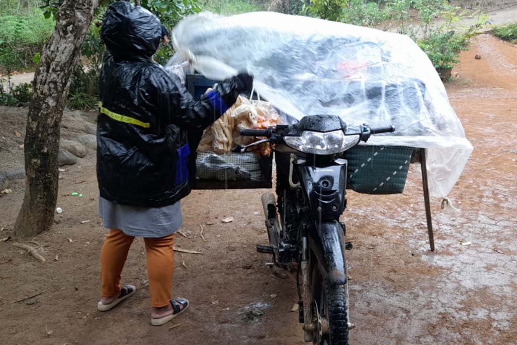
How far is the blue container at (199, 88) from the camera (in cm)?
288.1
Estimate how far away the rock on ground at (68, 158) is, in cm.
595.7
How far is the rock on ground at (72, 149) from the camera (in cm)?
625.0
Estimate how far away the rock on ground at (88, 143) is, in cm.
665.2
